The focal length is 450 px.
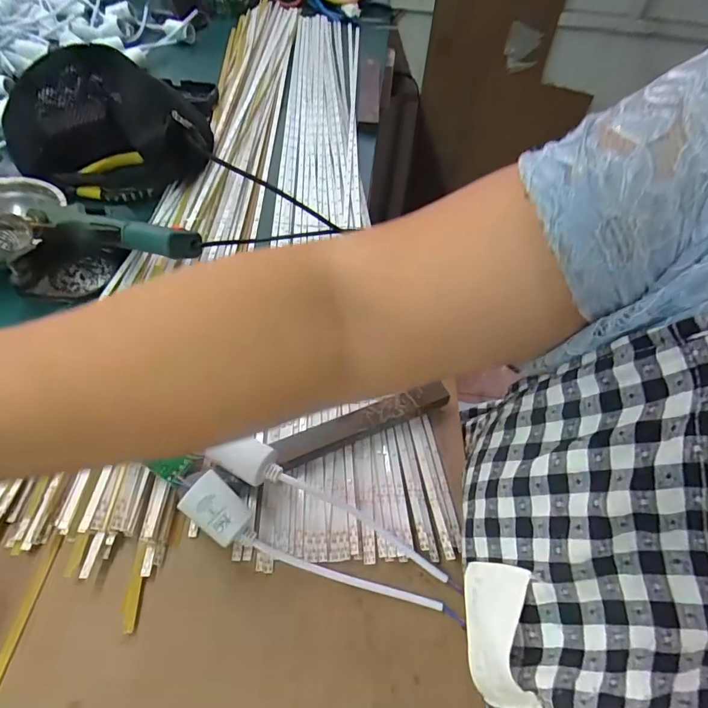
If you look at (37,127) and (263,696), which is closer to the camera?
(263,696)

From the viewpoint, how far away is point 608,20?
0.781 metres

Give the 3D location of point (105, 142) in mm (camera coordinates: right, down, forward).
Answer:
(-286, -243, 518)

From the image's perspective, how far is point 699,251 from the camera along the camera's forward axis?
6.29 inches

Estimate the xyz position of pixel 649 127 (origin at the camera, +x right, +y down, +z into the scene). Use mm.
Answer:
(109, -84, 167)

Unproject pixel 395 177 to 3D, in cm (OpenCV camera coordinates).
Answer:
(11.9, -50.1, 128.0)

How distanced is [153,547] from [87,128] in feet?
1.511

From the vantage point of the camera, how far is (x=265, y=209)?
19.09 inches

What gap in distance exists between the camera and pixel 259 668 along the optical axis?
0.277m

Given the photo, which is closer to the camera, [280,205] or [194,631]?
[194,631]

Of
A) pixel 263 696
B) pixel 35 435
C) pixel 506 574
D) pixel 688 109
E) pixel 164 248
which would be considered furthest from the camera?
pixel 164 248

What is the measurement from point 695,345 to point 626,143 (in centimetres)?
8.0

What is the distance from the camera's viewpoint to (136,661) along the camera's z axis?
0.900 feet

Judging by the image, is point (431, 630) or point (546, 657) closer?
point (546, 657)

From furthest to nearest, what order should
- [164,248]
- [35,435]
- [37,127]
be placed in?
[37,127], [164,248], [35,435]

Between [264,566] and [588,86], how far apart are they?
100.2cm

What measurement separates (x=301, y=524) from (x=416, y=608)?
3.70 inches

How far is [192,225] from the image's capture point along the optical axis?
0.475m

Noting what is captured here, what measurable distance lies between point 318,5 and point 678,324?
2.544 feet

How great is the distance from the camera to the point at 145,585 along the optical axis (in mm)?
295

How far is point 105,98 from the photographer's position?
1.681 ft

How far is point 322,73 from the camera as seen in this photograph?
66.9 centimetres

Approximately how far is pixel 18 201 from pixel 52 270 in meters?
0.099
